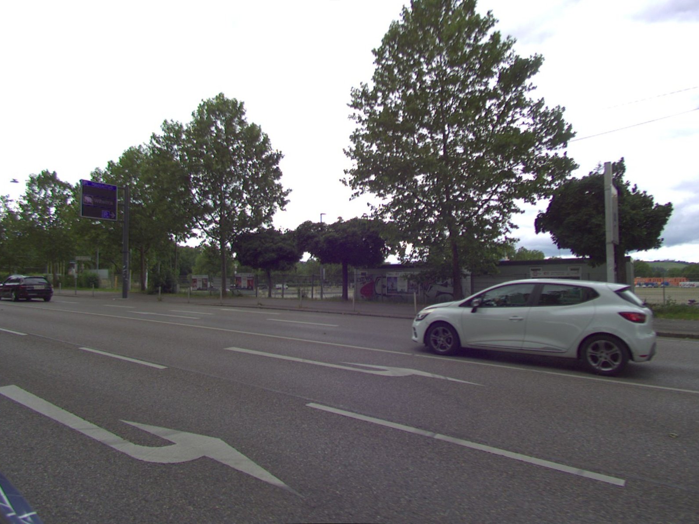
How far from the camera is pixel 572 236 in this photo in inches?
677

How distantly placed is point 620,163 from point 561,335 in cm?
1294

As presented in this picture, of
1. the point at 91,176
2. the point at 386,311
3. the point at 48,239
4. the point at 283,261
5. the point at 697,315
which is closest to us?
the point at 697,315

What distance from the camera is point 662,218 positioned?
16.4 metres

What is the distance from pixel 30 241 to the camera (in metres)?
45.4

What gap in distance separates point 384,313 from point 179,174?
16011 mm

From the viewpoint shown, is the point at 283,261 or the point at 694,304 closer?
the point at 694,304

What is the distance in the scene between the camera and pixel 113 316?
572 inches

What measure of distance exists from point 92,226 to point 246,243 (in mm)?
14663

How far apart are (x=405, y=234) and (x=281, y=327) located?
26.4 ft

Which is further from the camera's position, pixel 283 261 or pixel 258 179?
pixel 258 179

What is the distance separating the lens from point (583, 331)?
678 centimetres

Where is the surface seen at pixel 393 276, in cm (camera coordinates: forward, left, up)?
(2362, -237, -74)

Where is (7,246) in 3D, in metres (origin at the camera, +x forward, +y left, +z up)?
(45.10, 36.17, 1.59)

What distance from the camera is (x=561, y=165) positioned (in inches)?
735

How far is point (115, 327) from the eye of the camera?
11.2m

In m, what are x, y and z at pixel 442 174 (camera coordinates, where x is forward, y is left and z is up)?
(17.48, -3.69, 3.38)

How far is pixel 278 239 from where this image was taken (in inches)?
1120

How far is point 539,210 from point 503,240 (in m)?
3.19

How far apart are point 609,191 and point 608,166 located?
2829 mm

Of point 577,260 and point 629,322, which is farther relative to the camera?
point 577,260

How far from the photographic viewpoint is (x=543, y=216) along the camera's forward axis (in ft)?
59.1

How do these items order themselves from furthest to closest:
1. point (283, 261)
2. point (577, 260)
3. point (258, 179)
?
point (258, 179), point (283, 261), point (577, 260)
